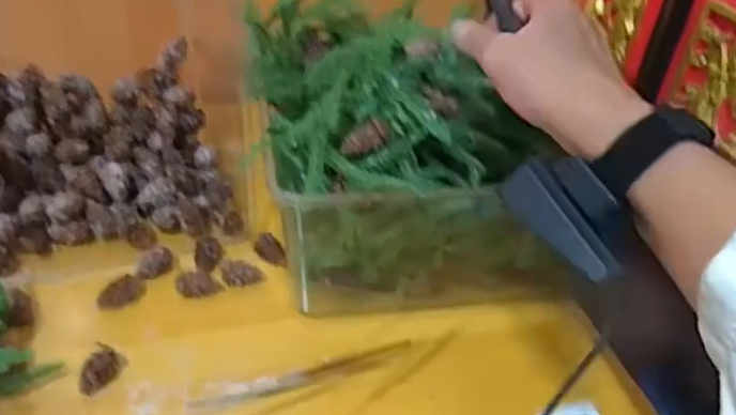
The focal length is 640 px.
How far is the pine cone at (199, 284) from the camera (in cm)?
54.8
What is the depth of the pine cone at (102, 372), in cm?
47.1
